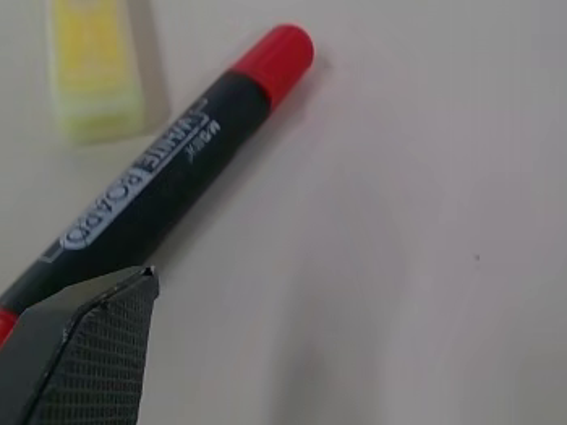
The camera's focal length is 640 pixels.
3D dist pixel 446,357 to pixel 148,103: 11.2 cm
3D dist pixel 99,190 to pixel 277,287: 5.6 cm
3D dist pixel 10,351 to pixel 436,398: 10.0 cm
less depth (pixel 99,190 vs pixel 68,388): pixel 68,388
pixel 446,357 distance from viewpoint: 14.7 cm
